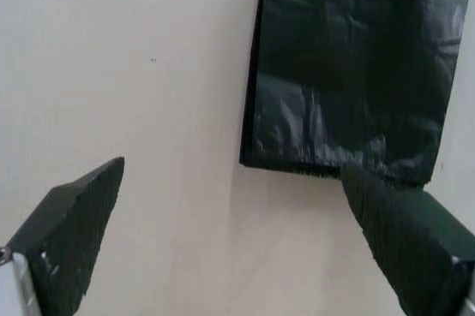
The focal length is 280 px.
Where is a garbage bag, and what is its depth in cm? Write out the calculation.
Location: (357, 39)
Endpoints: (252, 51), (453, 74)
Apparent size = √((453 − 252)² + (74 − 51)²) = 202 px
True size ≈ 29.6 cm
Depth = focal length × true size ÷ apparent size = 280 × 29.6 ÷ 202 = 41.0 cm
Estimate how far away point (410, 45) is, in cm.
38.6
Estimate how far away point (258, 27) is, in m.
0.383
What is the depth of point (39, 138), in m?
0.424
